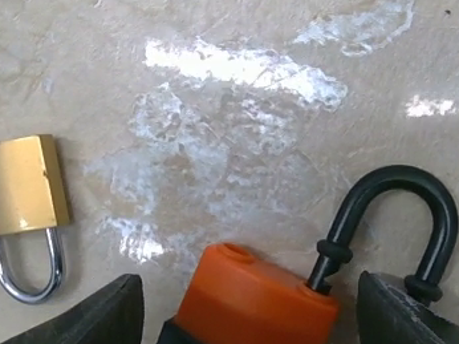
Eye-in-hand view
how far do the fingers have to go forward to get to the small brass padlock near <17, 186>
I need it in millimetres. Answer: 38 millimetres from the fingertips.
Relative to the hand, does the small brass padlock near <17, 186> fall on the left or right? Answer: The answer is left.
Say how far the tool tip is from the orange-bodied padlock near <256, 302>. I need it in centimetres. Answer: 1.0 centimetres, roughly.
